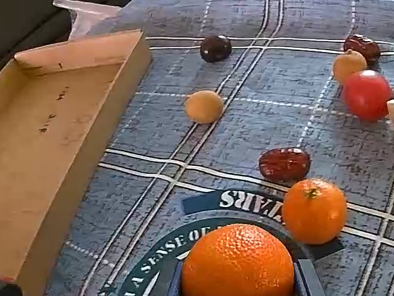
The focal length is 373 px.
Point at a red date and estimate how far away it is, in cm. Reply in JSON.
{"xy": [284, 164], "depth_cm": 21.9}
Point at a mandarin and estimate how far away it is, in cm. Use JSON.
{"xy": [314, 211], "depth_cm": 18.0}
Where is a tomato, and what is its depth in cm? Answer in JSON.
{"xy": [367, 95], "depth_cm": 22.4}
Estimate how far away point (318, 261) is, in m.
0.189
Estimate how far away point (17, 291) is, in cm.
14.5
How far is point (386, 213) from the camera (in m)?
0.193
